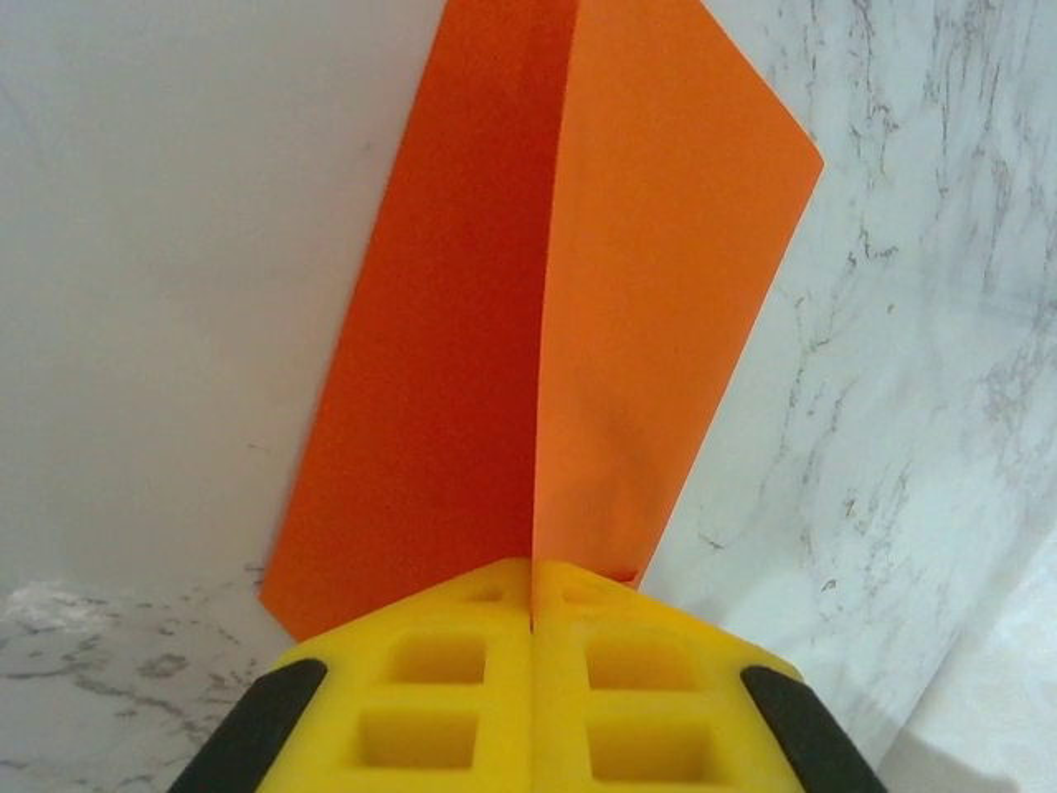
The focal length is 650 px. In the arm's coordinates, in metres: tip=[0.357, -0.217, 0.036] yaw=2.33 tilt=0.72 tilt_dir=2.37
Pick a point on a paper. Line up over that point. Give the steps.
Paper: at (479, 331)
Going straight down, the gripper lands at: (464, 535)
Gap right in the picture ≈ 0.007 m
Gap up in the picture ≈ 0.033 m
Picture right, in the arm's axes = (cos(yaw), sin(yaw)) = (cos(2.33), sin(2.33)) = (-0.688, 0.725)
Picture up, in the arm's axes = (-sin(yaw), cos(yaw)) = (-0.725, -0.688)
Move = gap right × picture right + gap up × picture up = 0.007 × (-0.688, 0.725) + 0.033 × (-0.725, -0.688) = (-0.029, -0.018) m
New position = tip + move = (0.357, -0.217) + (-0.029, -0.018) = (0.328, -0.235) m
Distance to move = √((-0.029)² + (-0.018)²) = 0.034 m
Already lined up (within 0.02 m)? 0.034 ≥ 0.02, so no
